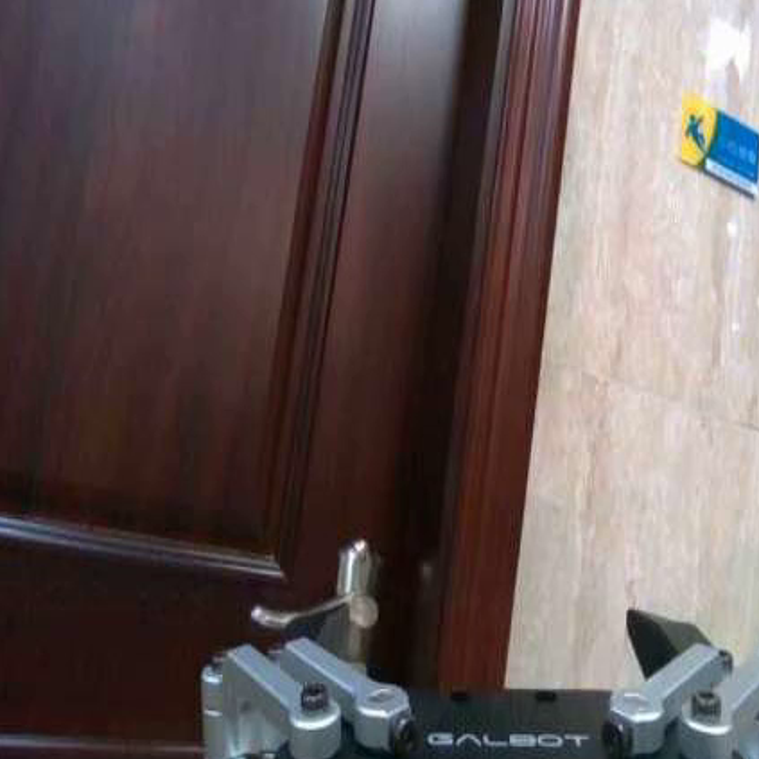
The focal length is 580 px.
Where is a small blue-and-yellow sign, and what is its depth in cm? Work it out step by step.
Location: (722, 146)
Opposite edges: (709, 170), (734, 119)
Span in the image = √((734 - 709)² + (170 - 119)²) = 57 px
Actual span ≈ 6.4 cm
Depth = focal length × actual span / span in the image = 580 × 6.4 / 57 = 65.1 cm
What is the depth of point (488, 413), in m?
0.543
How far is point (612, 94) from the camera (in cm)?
62.4
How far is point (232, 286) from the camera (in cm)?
56.5
